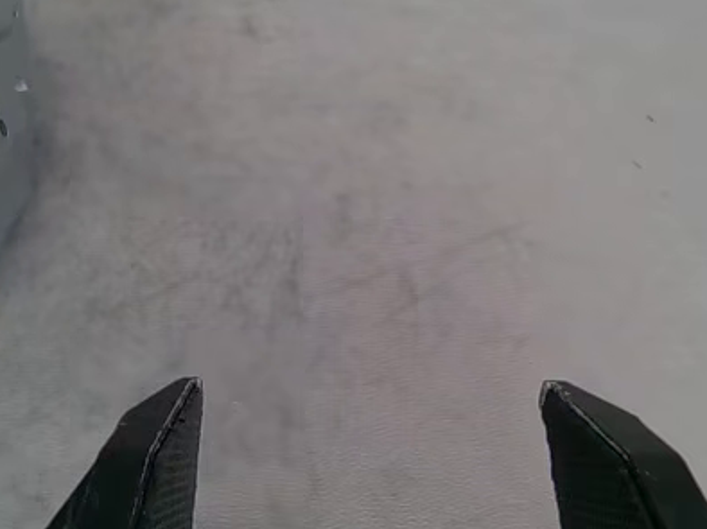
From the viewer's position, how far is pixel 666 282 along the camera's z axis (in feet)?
0.726

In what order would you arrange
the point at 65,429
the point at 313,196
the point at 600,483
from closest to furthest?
the point at 600,483 → the point at 65,429 → the point at 313,196

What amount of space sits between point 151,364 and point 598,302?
12.6cm

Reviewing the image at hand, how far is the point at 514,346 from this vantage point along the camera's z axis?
0.197 metres

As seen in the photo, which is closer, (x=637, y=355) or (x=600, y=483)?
(x=600, y=483)

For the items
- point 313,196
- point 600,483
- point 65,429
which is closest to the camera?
point 600,483

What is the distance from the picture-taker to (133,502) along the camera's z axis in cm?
7.3

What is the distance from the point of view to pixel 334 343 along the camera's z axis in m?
0.186

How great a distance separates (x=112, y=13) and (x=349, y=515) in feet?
0.528

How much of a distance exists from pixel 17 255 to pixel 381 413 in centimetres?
10.1

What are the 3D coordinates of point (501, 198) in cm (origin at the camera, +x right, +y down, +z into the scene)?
(4.4, -2.0, 21.9)

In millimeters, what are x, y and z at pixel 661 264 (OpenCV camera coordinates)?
(93, 0, 224)

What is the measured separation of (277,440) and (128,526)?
0.101m

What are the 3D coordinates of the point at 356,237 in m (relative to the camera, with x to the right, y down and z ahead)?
(0.001, -0.008, 0.201)

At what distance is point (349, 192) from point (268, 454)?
79 millimetres

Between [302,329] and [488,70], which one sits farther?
[488,70]

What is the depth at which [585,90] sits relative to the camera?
25.1 cm

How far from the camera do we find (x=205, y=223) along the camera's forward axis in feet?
0.628

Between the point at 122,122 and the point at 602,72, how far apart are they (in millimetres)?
163

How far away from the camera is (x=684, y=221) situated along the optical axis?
23.5cm

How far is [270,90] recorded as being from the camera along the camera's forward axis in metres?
0.216

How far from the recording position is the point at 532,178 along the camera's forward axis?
0.743ft
